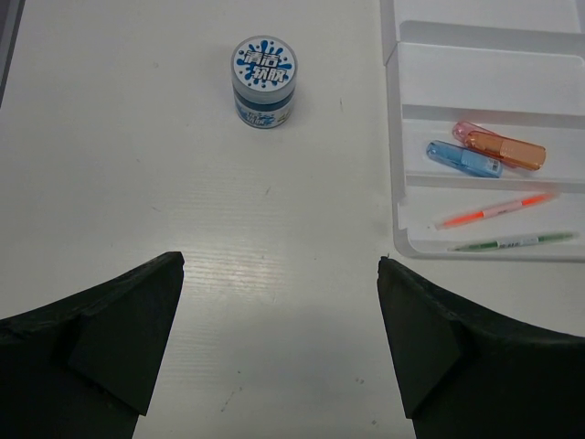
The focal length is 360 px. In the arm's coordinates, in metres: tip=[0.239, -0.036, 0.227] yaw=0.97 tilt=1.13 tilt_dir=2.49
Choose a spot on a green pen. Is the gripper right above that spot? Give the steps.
Green pen: pixel (539, 238)
Spot straight below the gripper: (265, 291)
Error right in the image ~ 0.300 m
Error up in the image ~ 0.060 m
Image right, in the arm's axes = (cos(yaw), sin(yaw)) = (cos(0.97), sin(0.97)) = (0.565, 0.825)
Image up, in the arm's axes = (-sin(yaw), cos(yaw)) = (-0.825, 0.565)
Move = error right * image right + error up * image up = 0.300 * (0.565, 0.825) + 0.060 * (-0.825, 0.565) = (0.120, 0.281) m
New position = tip + move = (0.239, -0.036) + (0.120, 0.281) = (0.359, 0.245) m
Length of the move = sqrt(0.120**2 + 0.281**2) = 0.306 m
Lined up (within 0.02 m)? 0.306 >= 0.02, so no
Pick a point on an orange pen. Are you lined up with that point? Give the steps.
Orange pen: pixel (513, 206)
Spot straight below the gripper: (265, 291)
Error right in the image ~ 0.272 m
Error up in the image ~ 0.095 m
Image right, in the arm's axes = (cos(yaw), sin(yaw)) = (cos(0.97), sin(0.97)) = (0.565, 0.825)
Image up, in the arm's axes = (-sin(yaw), cos(yaw)) = (-0.825, 0.565)
Move = error right * image right + error up * image up = 0.272 * (0.565, 0.825) + 0.095 * (-0.825, 0.565) = (0.075, 0.278) m
New position = tip + move = (0.239, -0.036) + (0.075, 0.278) = (0.314, 0.242) m
Length of the move = sqrt(0.075**2 + 0.278**2) = 0.288 m
Lined up (within 0.02 m)? 0.288 >= 0.02, so no
